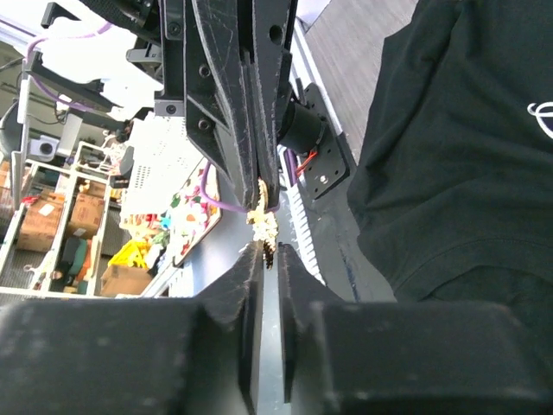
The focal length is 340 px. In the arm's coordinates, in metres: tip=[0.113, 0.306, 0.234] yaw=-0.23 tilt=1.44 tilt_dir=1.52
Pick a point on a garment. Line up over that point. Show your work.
Garment: pixel (450, 194)
Where the gripper would land: (271, 248)
Error right in the image ≈ 0.002 m
Error up in the image ≈ 0.097 m
Image right, in the arm's axes = (cos(yaw), sin(yaw)) = (cos(-0.23), sin(-0.23)) = (0.974, -0.228)
Image up, in the arm's axes = (-sin(yaw), cos(yaw)) = (0.228, 0.974)
Move = error right × image right + error up × image up = 0.002 × (0.974, -0.228) + 0.097 × (0.228, 0.974) = (0.024, 0.094) m
New position = tip + move = (0.113, 0.306) + (0.024, 0.094) = (0.137, 0.400) m
Length of the move = √(0.024² + 0.094²) = 0.097 m
Lined up to begin with (within 0.02 m)? 0.097 ≥ 0.02, so no
